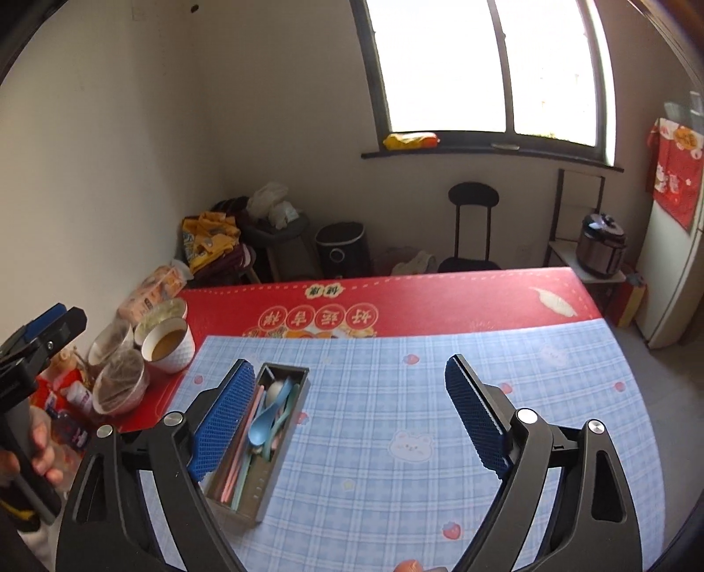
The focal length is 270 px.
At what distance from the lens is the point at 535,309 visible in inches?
19.64

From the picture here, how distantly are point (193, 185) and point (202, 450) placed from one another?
1.322 metres

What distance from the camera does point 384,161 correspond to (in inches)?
44.91

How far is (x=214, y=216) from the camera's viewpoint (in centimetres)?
102.7

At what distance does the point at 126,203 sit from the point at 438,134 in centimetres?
139.9

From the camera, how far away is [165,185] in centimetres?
88.7

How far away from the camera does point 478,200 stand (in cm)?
109.0

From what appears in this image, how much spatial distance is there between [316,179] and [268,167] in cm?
25.8

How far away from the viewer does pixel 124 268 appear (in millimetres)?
717

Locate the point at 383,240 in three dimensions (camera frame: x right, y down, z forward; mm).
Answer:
(186, -267, 1380)

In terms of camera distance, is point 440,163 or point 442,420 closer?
point 442,420

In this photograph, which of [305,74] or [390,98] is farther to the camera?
[390,98]

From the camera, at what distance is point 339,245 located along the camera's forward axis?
1.179 metres

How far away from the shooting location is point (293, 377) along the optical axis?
1.526 ft

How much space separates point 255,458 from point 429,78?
5.052 feet

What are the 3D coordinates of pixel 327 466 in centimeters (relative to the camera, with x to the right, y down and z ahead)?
(-2.9, 26.0, 34.5)

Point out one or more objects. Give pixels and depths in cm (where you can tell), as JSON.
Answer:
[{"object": "red cloth", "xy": [440, 309], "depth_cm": 56.5}, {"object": "blue spoon", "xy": [264, 423], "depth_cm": 39.6}, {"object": "chair", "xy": [474, 194], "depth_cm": 108.7}, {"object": "steel utensil tray", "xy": [260, 479]}]

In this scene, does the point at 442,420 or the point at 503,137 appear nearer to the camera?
the point at 442,420
